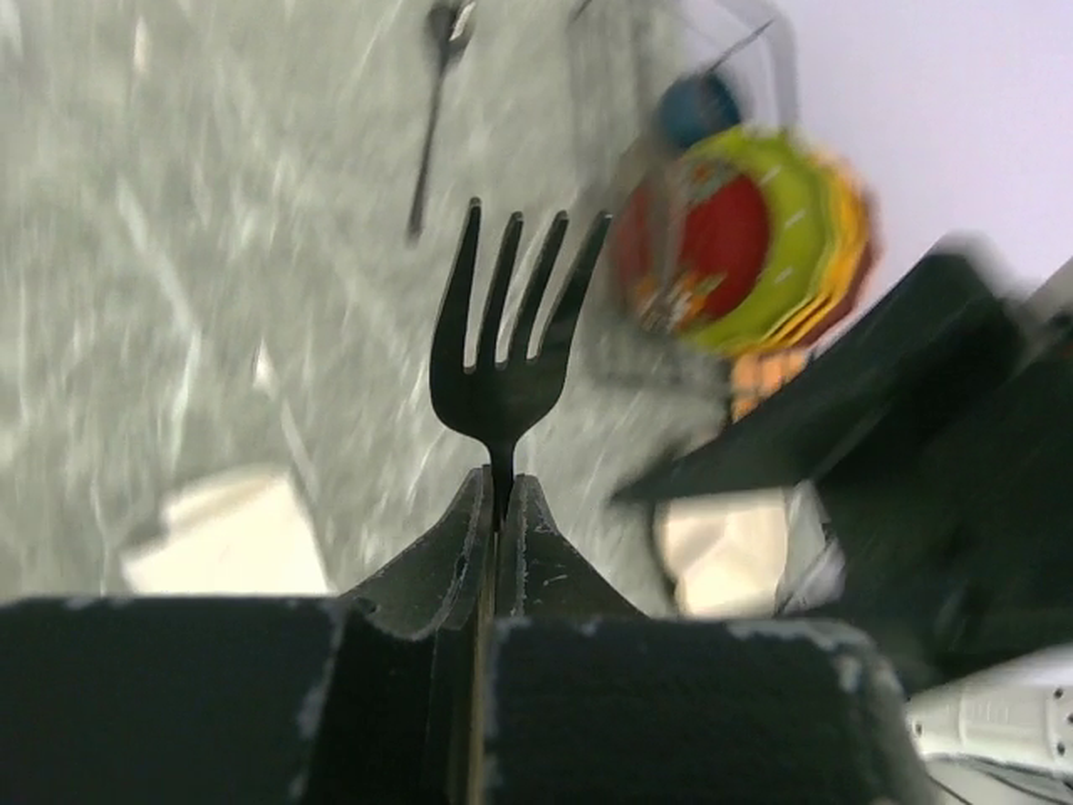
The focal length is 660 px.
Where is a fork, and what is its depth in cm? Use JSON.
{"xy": [490, 401], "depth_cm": 13.0}
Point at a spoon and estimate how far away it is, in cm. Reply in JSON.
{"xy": [445, 41], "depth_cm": 51.3}
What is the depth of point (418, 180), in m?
0.489
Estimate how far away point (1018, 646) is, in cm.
14.3
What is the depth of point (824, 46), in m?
0.708
